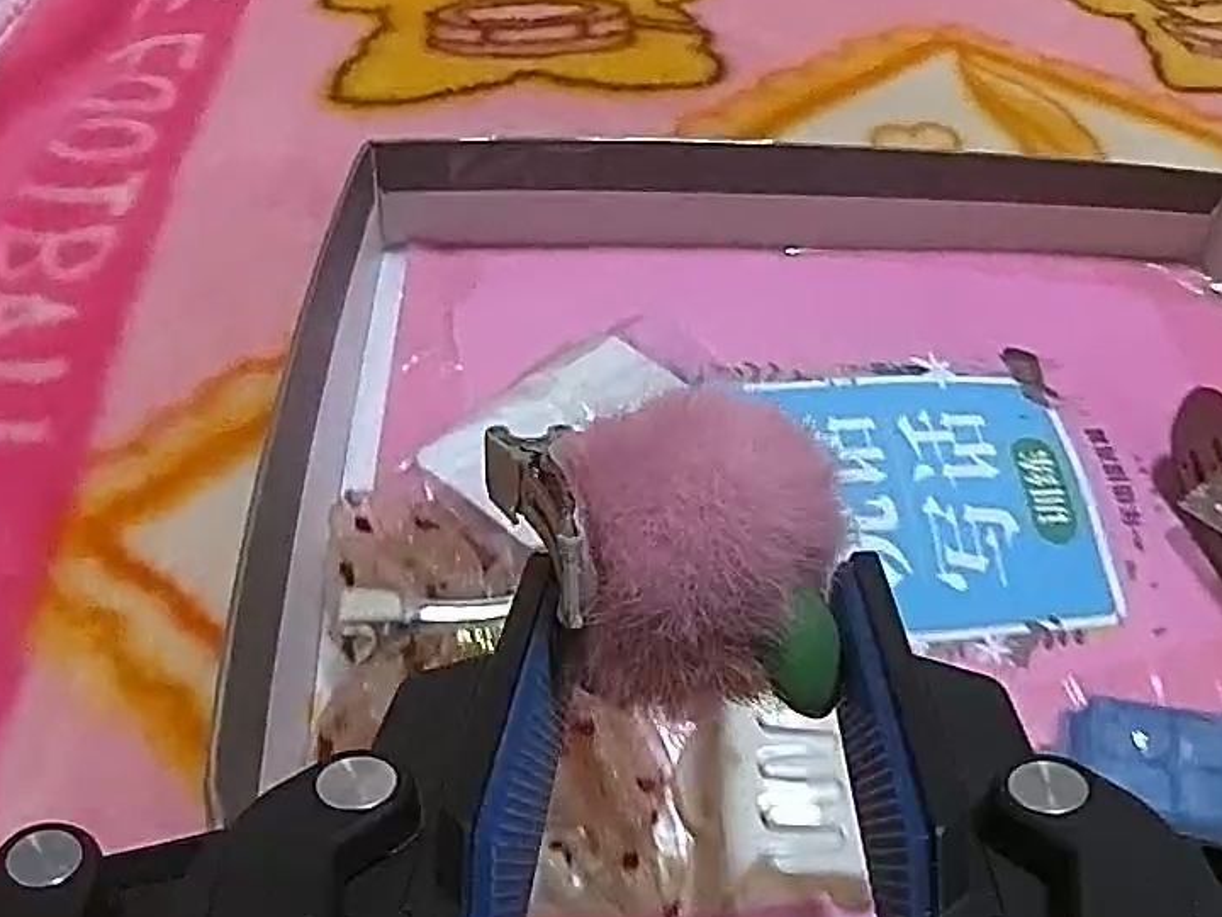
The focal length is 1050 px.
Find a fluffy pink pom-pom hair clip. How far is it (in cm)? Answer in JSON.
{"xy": [693, 532], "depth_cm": 10.1}
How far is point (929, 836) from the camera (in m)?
0.07
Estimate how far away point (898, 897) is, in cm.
7.4
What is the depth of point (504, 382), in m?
0.28
